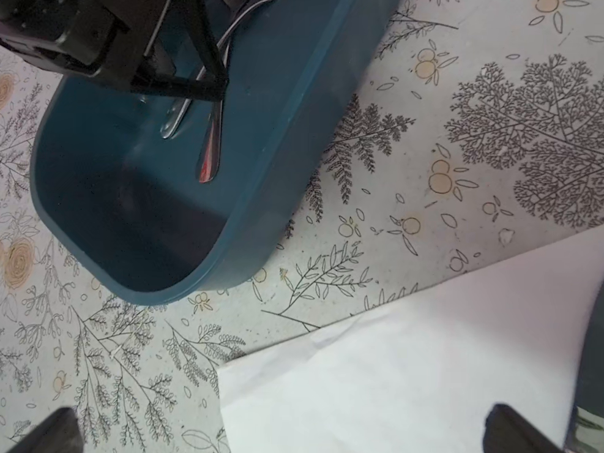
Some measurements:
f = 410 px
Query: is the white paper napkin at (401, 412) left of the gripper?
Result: No.
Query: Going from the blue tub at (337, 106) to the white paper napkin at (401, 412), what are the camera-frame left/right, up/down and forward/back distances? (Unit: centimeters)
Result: right 2.6 / down 13.4 / back 2.5
